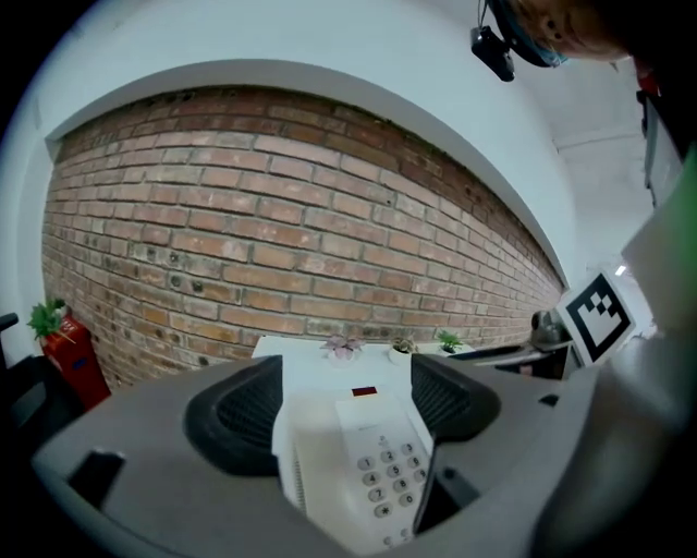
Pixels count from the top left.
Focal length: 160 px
From the lens, point (342, 283) is about 44.2 cm away.
The segment joining point (465, 317) and point (342, 283) has a length of 57.2 cm.
Along the camera's viewing axis, point (322, 325) is 44.5 cm out.
From where the picture was taken, point (465, 317) is about 61.7 cm away.
The offset in depth of point (490, 314) relative to point (358, 198) is 26.3 cm.
The depth of point (487, 287) is 63.7 cm.
Looking through the camera, point (474, 173) is about 47.5 cm away.
